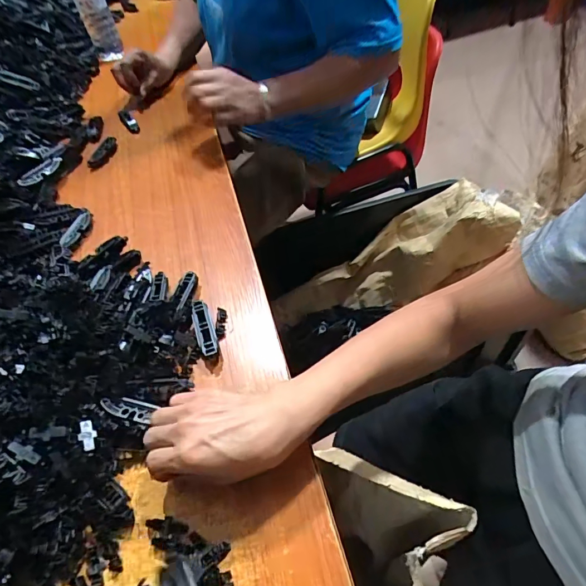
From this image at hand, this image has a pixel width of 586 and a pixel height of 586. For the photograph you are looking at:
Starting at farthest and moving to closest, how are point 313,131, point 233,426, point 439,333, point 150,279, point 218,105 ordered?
point 313,131 → point 218,105 → point 150,279 → point 439,333 → point 233,426

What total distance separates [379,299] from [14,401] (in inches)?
34.98

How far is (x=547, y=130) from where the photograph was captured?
2337 millimetres

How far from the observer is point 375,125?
3.481 ft

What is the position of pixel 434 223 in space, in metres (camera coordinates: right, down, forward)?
(0.345, -0.169, 0.986)

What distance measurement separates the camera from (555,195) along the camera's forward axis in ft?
2.861

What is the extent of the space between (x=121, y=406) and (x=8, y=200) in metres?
0.411

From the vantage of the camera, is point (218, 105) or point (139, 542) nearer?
point (139, 542)

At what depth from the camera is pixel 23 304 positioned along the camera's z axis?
414mm

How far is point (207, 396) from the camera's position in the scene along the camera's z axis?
0.332 metres

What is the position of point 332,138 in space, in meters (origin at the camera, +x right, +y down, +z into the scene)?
(0.084, -0.330, 0.869)

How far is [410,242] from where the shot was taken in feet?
3.318

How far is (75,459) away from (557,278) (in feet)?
1.335

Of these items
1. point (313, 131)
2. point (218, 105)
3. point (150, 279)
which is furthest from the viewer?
point (313, 131)

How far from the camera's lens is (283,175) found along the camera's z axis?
0.862 metres

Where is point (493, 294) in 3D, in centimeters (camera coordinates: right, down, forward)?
(17.9, 0.2, 36.2)

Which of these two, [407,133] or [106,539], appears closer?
[106,539]

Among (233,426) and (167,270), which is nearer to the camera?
(233,426)

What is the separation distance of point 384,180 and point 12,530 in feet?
3.182

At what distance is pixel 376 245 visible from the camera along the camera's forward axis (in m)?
1.054

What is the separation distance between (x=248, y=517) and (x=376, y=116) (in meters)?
0.979

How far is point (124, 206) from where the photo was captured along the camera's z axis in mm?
607

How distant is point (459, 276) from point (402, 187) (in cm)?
27.2
